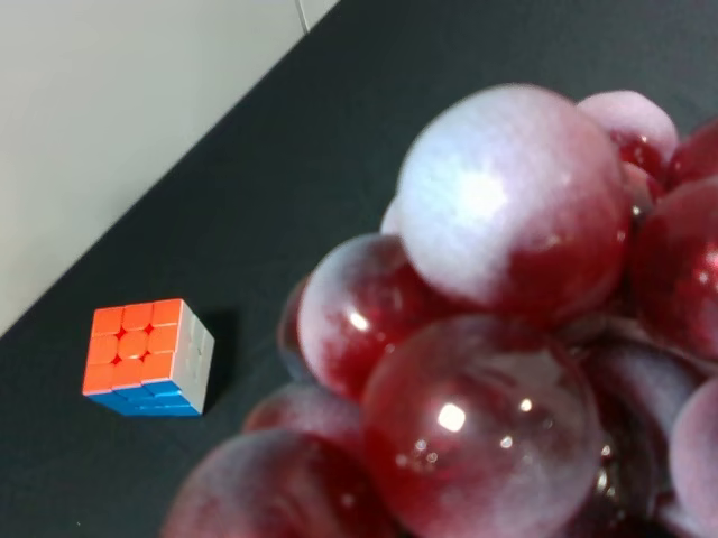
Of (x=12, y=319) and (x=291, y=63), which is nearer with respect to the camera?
(x=12, y=319)

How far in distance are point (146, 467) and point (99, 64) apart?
0.280m

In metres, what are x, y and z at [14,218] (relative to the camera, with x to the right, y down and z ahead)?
(-0.245, -0.039, 0.479)

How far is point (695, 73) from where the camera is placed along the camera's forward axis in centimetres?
52.7

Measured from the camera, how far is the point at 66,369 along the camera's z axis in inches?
18.74

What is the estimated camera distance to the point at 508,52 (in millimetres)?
571

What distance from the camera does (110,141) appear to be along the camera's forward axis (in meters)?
0.519

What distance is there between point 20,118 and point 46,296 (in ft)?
0.439

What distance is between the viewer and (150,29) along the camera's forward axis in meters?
0.513

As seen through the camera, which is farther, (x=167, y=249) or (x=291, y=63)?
(x=291, y=63)

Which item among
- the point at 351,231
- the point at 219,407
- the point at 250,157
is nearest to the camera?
the point at 219,407

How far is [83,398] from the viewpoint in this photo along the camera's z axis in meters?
0.462

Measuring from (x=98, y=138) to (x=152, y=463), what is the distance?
242mm

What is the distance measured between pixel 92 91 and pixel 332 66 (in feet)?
0.662

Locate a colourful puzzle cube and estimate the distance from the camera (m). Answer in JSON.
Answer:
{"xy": [147, 359], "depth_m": 0.412}

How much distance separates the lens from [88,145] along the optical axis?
504mm

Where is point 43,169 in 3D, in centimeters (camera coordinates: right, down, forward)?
(-22.6, -7.3, 48.2)

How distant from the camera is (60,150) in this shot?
19.18 inches
